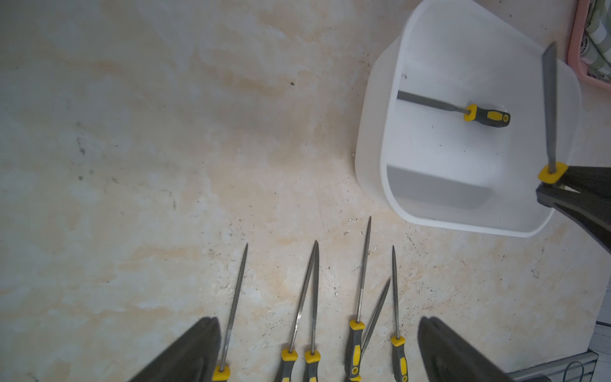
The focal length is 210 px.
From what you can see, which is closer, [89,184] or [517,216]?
[89,184]

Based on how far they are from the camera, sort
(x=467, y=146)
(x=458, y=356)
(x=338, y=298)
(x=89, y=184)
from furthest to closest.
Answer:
(x=467, y=146) → (x=338, y=298) → (x=89, y=184) → (x=458, y=356)

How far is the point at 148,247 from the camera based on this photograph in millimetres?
172

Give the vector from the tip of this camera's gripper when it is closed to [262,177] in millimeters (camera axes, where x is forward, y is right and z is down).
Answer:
(98, -43, -68)

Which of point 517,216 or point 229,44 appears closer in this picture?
point 229,44

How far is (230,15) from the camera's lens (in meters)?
0.166

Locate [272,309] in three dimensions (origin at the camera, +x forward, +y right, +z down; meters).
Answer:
(0.215, -0.038, 0.104)

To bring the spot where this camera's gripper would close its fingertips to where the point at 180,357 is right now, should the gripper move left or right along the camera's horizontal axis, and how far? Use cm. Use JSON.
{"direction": "left", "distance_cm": 4.3}

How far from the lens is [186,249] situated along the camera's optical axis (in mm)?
181

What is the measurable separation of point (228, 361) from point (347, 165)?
21.5cm

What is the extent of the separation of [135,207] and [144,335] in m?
0.103

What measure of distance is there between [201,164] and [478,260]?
0.374 meters

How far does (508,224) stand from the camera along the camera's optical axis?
25.1 centimetres

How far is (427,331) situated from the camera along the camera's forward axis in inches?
3.19

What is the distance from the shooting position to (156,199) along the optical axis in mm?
169

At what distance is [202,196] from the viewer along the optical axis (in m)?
0.179

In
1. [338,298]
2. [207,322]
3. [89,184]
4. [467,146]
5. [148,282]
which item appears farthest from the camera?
[467,146]

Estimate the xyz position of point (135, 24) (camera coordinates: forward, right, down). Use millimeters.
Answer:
(149, -122, -114)

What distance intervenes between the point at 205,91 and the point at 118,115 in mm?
61

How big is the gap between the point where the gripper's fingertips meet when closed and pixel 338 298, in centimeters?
15.7

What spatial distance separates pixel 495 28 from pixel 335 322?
0.963ft

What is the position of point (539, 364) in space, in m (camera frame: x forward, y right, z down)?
(0.420, 0.454, 0.306)

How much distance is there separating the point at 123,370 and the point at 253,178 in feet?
0.609

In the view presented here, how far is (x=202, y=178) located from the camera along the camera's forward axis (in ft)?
0.581

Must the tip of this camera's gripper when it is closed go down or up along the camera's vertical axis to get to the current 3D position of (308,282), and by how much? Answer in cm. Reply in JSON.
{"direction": "down", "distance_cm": 3.2}

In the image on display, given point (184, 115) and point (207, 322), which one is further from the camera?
point (184, 115)

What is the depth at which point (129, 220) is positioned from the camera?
16.5 cm
